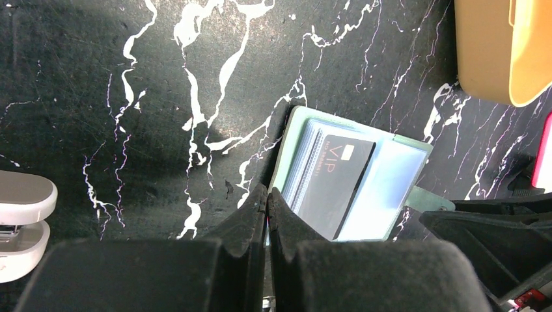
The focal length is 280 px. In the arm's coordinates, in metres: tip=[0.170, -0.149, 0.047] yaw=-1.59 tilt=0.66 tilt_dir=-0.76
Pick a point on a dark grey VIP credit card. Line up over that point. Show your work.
Dark grey VIP credit card: pixel (345, 152)
Where the gripper would land: (241, 167)
Offset right in the picture ~ 0.070 m
Offset up in the picture ~ 0.003 m
Picture right, in the arm's axes = (cos(yaw), sin(yaw)) = (cos(-1.59), sin(-1.59)) = (-0.019, -1.000)
Picture up, in the arm's axes = (-sin(yaw), cos(yaw)) = (1.000, -0.019)
Move = offset right * picture right + offset up * picture up = 0.070 * (-0.019, -1.000) + 0.003 * (1.000, -0.019) = (0.002, -0.070) m
Goal = tip + move = (0.170, -0.149) + (0.002, -0.070) = (0.172, -0.219) m
Length of the move = sqrt(0.002**2 + (-0.070)**2) = 0.070 m
Already lined up (within 0.02 m)? 0.070 >= 0.02, so no
